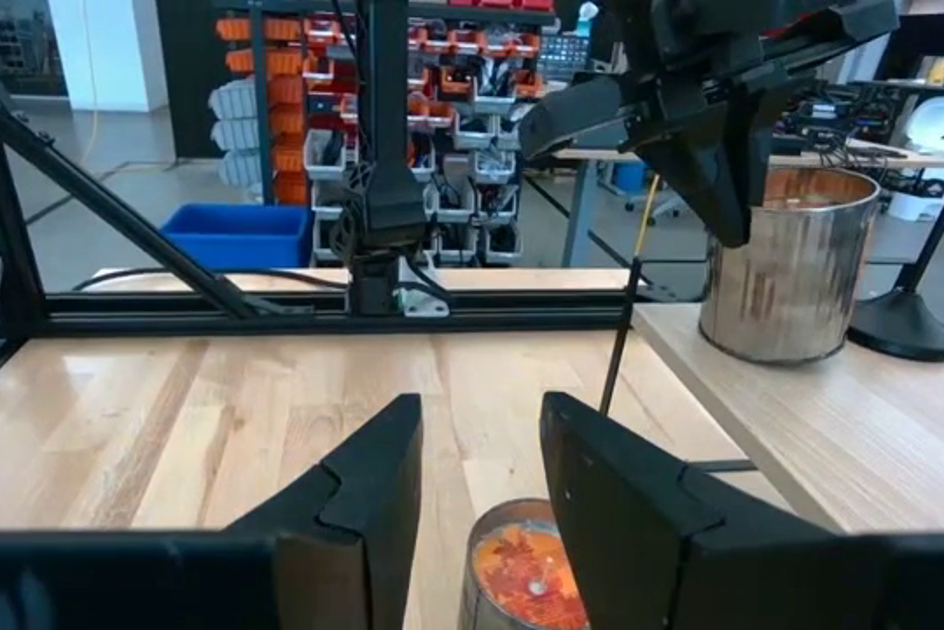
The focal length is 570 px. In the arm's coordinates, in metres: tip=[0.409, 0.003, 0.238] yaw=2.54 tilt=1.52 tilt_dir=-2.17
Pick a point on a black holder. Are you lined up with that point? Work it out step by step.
Black holder: at (909, 317)
Going straight down, the gripper lands: below the image
Gap right in the image ~ 0.290 m
Gap up in the image ~ 0.226 m
Image right, in the arm's axes = (cos(yaw), sin(yaw)) = (cos(2.54), sin(2.54)) = (-0.824, 0.566)
Image up, in the arm's axes = (-sin(yaw), cos(yaw)) = (-0.566, -0.824)
Move = gap right * image right + gap up * image up = 0.290 * (-0.824, 0.566) + 0.226 * (-0.566, -0.824) = (-0.367, -0.022) m
Target = tip + move = (0.409, 0.003) + (-0.367, -0.022) = (0.042, -0.019) m
Length of the move = sqrt((-0.367)**2 + (-0.022)**2) = 0.368 m
Lined up (within 0.02 m)? 0.368 >= 0.02, so no
